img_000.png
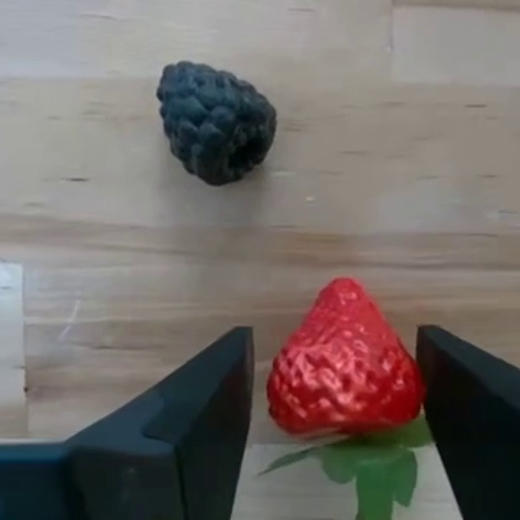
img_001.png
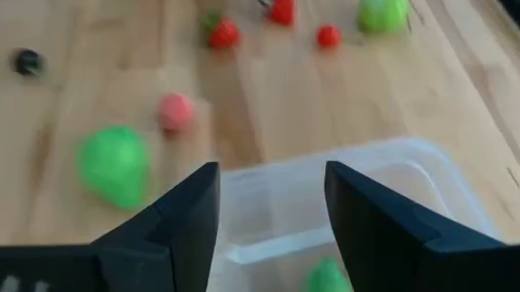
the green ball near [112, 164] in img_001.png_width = 4.7cm
